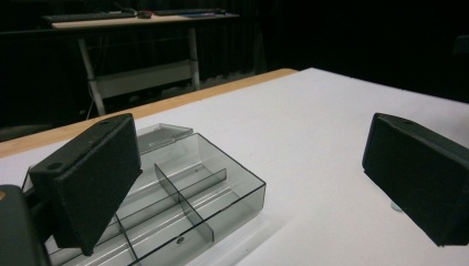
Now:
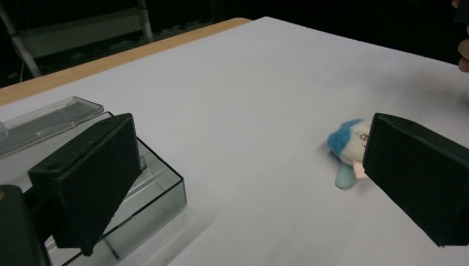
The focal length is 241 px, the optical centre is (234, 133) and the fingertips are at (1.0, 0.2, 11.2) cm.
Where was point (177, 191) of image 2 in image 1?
[257, 195]
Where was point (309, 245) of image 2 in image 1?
[371, 252]
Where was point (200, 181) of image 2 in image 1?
[269, 194]
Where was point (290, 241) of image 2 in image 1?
[354, 247]
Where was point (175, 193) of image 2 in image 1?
[254, 197]
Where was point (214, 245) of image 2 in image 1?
[286, 244]
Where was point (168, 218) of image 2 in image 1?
[245, 219]
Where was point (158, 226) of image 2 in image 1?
[239, 224]
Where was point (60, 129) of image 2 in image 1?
[164, 142]
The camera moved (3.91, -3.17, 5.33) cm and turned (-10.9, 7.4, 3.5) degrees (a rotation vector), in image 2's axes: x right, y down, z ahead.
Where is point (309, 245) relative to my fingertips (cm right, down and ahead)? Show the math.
In image 1: (371, 252)
Lens distortion: small
With the camera's turn undone = (371, 252) rotated by (10.9, -7.4, -3.5) degrees = (330, 188)
Shift in y = 188 - 245 = -57 px
Pixels from centre = 188 - 133 = 55 px
Depth = (focal length × move down - pixels from centre × move ahead) / shift = (241 × (-3.17) - 55 × 5.33) / (-57) = (-763.97 - 293.15) / (-57) = -1057.12 / (-57) = 18.5 cm
Right of the camera = (x - centre x) × depth / focal length = (309 - 234) × 18.5 / 241 = 5.8 cm
Down from the camera = (y - centre y) × depth / focal length = (245 - 133) × 18.5 / 241 = 8.6 cm
Offset = (right, down, depth) - fingertips = (5.8, 8.6, 18.5) - (1.0, 0.2, 11.2) = (4.8, 8.4, 7.3) cm
If I closed now, would that point be between the fingertips? no
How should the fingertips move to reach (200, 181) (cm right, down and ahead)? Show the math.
In image 1: (269, 194)
Lens distortion: small
With the camera's turn undone = (269, 194) rotated by (10.9, -7.4, -3.5) degrees = (239, 145)
Shift in x = 239 - 200 = 39 px
Pixels from centre = 239 - 234 = 5 px
Depth = (focal length × move right - pixels from centre × move ahead) / shift = (241 × 3.91 - 5 × 5.33) / 39 = (942.31 - 26.65) / 39 = 915.66 / 39 = 23.5 cm
Right of the camera = (x - centre x) × depth / focal length = (200 - 234) × 23.5 / 241 = -3.3 cm
Down from the camera = (y - centre y) × depth / focal length = (181 - 133) × 23.5 / 241 = 4.7 cm
Offset = (right, down, depth) - fingertips = (-3.3, 4.7, 23.5) - (1.0, 0.2, 11.2) = (-4.3, 4.5, 12.3) cm
If I closed now, would that point be between the fingertips? no
